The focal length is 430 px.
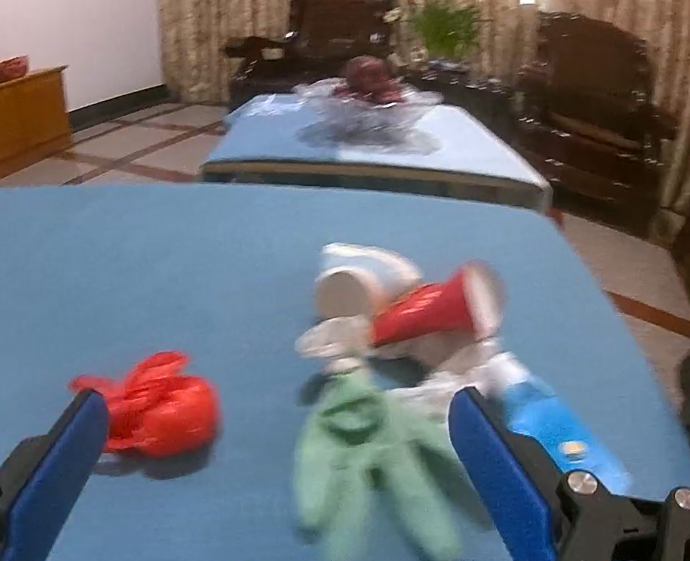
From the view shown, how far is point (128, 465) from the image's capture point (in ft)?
0.70

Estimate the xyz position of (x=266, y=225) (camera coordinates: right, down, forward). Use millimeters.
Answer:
(-85, -61, 467)

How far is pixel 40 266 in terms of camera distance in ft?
1.22

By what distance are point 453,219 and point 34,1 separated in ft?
10.94

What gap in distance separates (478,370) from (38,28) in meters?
3.47

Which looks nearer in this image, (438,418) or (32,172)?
(438,418)

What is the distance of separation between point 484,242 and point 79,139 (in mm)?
3119

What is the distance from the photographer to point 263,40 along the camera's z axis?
232.5 cm

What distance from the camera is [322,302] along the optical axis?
31.9 cm

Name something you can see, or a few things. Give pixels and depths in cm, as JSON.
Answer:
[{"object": "table", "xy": [65, 273], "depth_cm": 36.5}]

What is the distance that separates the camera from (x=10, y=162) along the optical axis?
2.04 metres

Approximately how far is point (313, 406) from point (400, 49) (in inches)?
110.81

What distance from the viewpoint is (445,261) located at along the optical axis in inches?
16.93

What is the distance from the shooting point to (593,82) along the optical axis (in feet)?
6.51

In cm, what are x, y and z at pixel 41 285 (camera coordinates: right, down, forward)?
(-29.4, 0.6, 34.6)

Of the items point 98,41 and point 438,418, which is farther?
point 98,41

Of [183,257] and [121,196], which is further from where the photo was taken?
[121,196]

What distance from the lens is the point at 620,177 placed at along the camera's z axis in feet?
5.55
